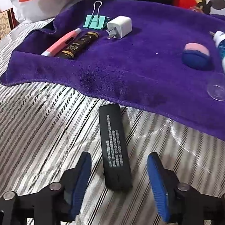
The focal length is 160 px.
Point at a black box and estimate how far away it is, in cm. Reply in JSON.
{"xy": [115, 149], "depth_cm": 12.8}
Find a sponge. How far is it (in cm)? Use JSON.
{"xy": [196, 56], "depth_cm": 17.0}
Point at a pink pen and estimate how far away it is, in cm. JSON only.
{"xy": [61, 43], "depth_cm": 22.0}
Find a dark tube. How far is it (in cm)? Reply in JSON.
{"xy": [80, 44], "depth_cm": 20.9}
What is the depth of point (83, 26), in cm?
25.4
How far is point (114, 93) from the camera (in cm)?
15.2
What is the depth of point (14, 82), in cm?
20.1
